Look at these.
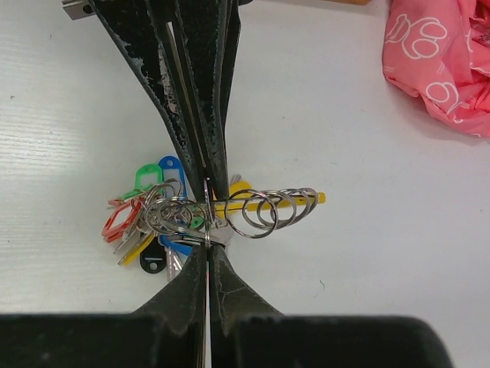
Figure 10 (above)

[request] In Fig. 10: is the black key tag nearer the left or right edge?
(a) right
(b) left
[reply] b
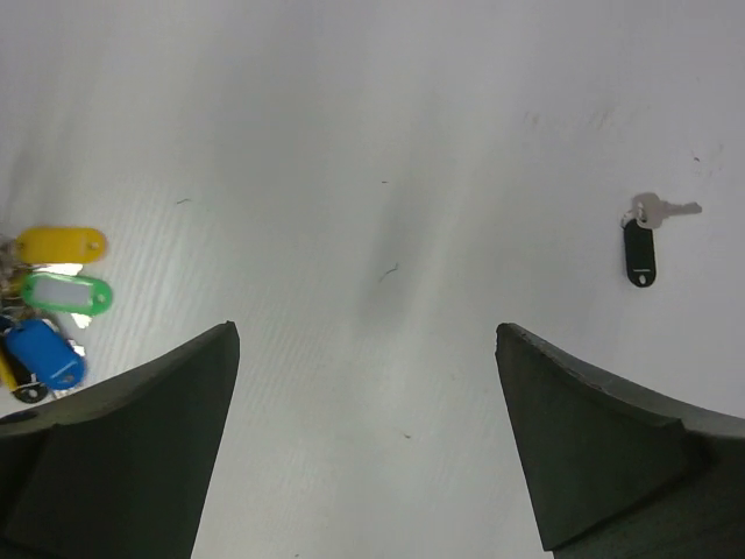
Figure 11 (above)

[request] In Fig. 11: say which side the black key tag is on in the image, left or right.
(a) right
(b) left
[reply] a
